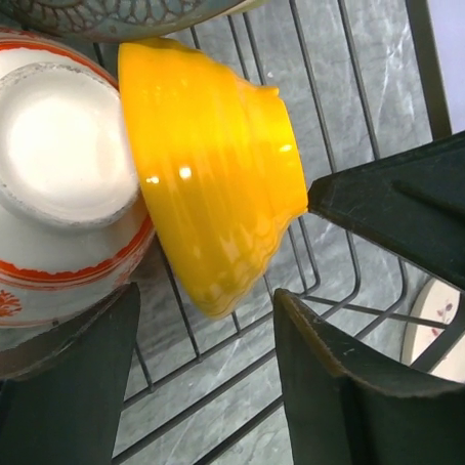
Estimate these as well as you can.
Q: Is the patterned bowl at (107, 20) on the gripper's right or left side?
A: left
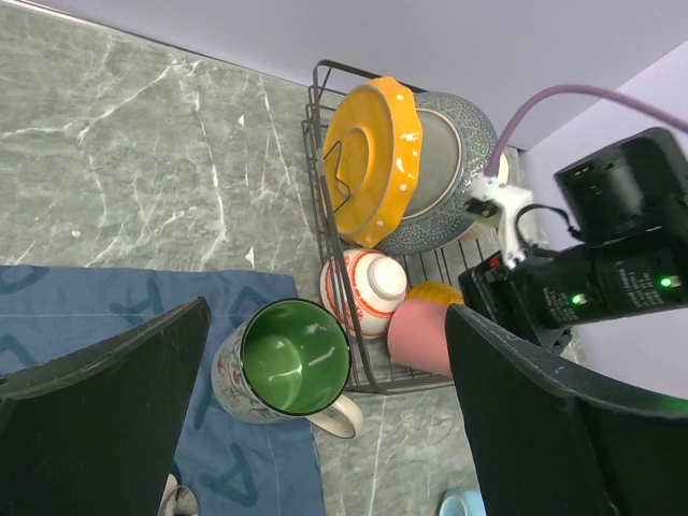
Q: Is the patterned bowl at (459, 137) on the gripper's right or left side?
A: right
